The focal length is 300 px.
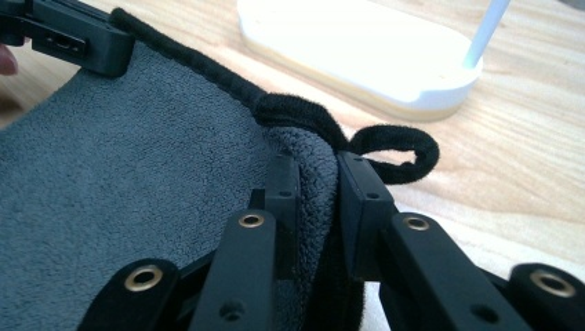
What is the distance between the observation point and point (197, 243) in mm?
102

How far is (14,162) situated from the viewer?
0.424 feet

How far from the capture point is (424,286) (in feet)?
0.17

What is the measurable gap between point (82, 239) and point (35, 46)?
0.10 meters

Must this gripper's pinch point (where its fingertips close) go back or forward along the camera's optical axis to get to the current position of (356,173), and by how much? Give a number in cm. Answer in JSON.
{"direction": "back", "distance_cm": 2.7}

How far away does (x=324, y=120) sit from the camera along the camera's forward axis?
0.344 ft

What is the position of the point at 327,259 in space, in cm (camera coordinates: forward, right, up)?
(8.6, 1.0, -2.7)

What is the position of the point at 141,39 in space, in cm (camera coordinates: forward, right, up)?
(15.6, -7.9, 6.6)

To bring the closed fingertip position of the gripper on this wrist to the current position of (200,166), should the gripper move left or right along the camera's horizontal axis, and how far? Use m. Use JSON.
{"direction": "left", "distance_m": 0.046}

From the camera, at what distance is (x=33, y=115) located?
144mm

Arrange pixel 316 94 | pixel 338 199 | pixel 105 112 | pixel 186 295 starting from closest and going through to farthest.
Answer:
pixel 186 295, pixel 338 199, pixel 105 112, pixel 316 94

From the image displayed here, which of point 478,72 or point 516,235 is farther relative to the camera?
point 478,72

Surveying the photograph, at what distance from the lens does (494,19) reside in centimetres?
14.1

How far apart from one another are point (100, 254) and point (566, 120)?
0.807ft

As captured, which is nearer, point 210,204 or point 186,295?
point 186,295

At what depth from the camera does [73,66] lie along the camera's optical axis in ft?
0.69

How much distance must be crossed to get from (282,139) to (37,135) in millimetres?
118

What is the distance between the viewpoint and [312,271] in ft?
0.28

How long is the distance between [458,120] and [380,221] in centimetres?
13.5

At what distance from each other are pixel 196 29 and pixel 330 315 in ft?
0.76

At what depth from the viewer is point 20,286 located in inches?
3.81

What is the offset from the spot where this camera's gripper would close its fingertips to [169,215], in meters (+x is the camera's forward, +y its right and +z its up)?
(0.000, -0.055, -0.013)

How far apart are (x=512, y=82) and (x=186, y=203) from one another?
215 millimetres

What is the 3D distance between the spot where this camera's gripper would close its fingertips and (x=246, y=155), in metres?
0.03

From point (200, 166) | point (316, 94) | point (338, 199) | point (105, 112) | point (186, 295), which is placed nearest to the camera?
point (186, 295)

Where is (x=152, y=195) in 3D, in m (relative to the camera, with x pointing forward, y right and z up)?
(0.120, -0.056, -0.012)

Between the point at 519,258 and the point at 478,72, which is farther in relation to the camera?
the point at 478,72
